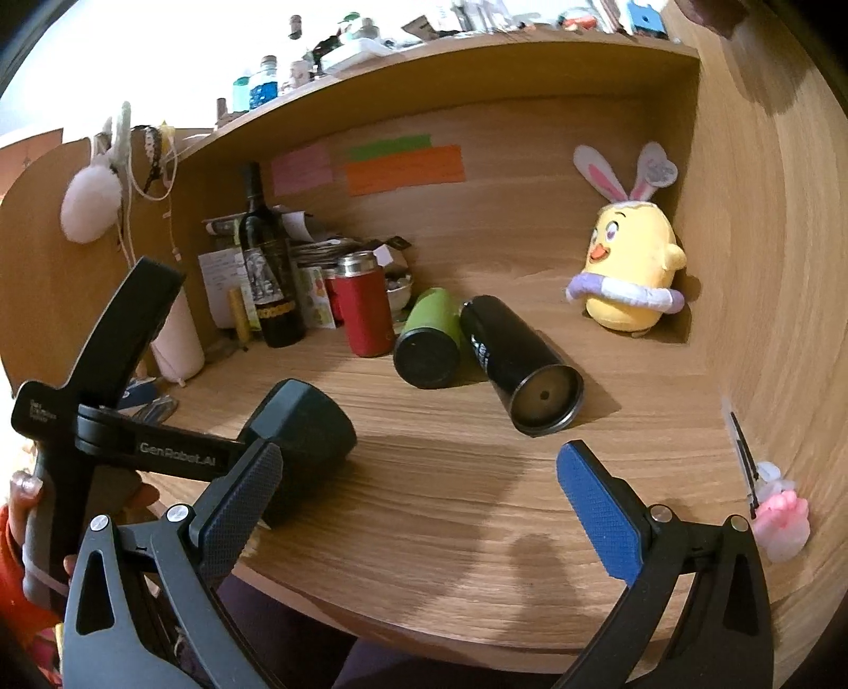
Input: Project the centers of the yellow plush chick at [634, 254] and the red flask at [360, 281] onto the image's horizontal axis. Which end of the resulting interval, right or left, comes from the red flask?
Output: left
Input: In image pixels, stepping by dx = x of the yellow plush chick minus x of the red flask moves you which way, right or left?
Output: right
